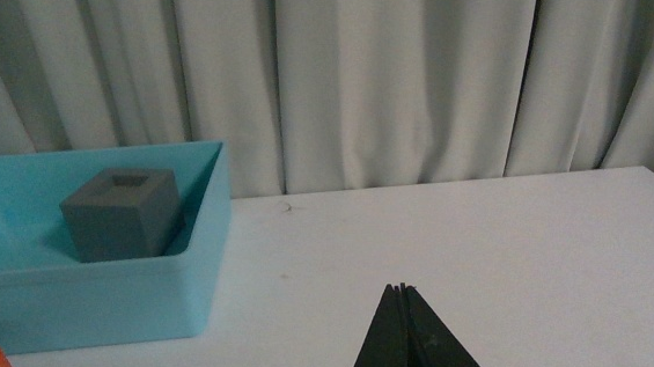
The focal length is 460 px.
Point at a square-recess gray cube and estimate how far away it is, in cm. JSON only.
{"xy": [124, 215], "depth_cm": 48.9}
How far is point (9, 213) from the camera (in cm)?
60.4
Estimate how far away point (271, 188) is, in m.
0.671
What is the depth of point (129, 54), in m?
0.524
